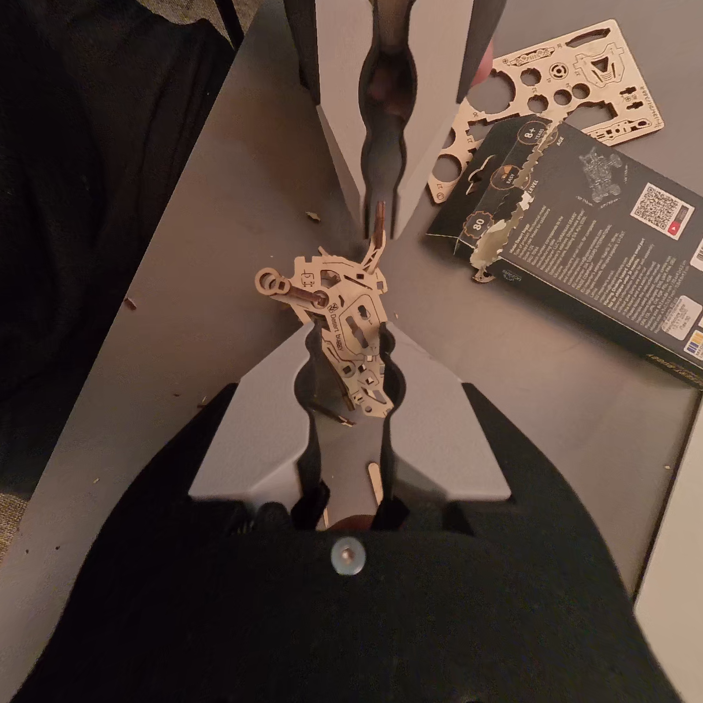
I'd like the distance from the camera to the point at (130,488).
Answer: 63mm
How much distance separates the camera from the point at (678,126)?
Answer: 207mm
Please tell me the depth of the point at (49,34) as seen from the camera.
Answer: 209mm
